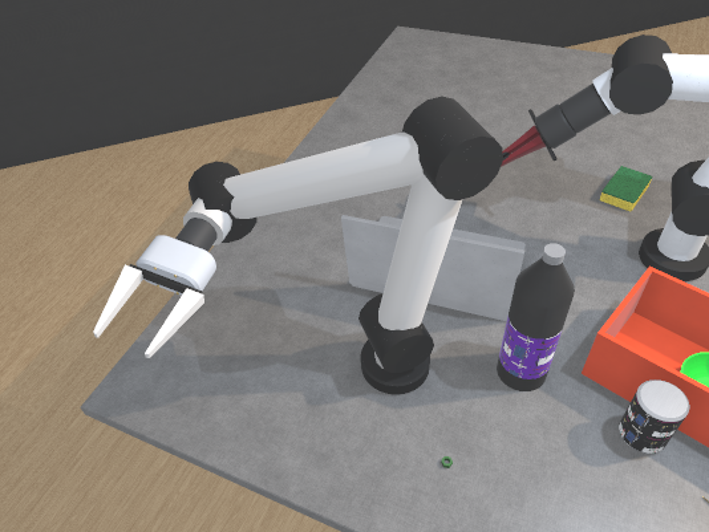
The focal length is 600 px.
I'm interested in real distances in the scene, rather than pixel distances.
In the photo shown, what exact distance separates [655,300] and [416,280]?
1.694ft

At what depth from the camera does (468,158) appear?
0.765 metres

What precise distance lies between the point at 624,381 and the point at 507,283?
0.830 feet

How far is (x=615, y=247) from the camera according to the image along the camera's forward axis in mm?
1325

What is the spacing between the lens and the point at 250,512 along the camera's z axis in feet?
6.061

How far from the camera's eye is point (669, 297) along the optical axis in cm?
112.0

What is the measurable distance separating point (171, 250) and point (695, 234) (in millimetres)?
961

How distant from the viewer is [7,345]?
2.343m

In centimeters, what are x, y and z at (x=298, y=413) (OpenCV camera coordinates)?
(-10.1, 26.4, 107.2)

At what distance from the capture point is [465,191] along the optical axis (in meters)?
0.804

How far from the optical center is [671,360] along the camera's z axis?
1.116 metres

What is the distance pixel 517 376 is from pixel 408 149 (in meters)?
0.480

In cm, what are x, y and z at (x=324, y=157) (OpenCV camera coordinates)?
(-4.4, -16.1, 88.4)

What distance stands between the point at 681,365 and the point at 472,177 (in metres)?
0.615

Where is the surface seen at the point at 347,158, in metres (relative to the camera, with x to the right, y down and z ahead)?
(-0.010, -0.153, 0.857)

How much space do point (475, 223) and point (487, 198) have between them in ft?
0.318

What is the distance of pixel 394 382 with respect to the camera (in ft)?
3.502

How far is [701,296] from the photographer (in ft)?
3.522
